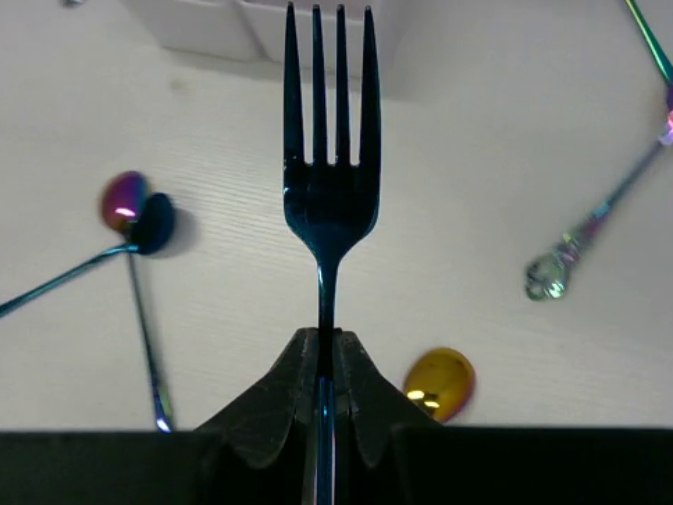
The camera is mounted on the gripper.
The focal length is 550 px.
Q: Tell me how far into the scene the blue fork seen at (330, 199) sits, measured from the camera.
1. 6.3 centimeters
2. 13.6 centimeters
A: 2.
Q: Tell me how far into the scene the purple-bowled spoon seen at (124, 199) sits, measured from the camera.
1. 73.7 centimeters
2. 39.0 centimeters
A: 2.
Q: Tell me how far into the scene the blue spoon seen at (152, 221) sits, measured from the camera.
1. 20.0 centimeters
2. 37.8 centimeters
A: 2.
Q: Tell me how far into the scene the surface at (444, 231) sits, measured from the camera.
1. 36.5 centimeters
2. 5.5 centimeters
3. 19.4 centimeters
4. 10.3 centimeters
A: 1.
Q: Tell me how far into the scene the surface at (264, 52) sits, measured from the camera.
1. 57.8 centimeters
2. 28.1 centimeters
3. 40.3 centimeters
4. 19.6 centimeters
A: 3.
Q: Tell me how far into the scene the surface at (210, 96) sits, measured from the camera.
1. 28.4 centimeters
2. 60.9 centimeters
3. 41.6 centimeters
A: 3.
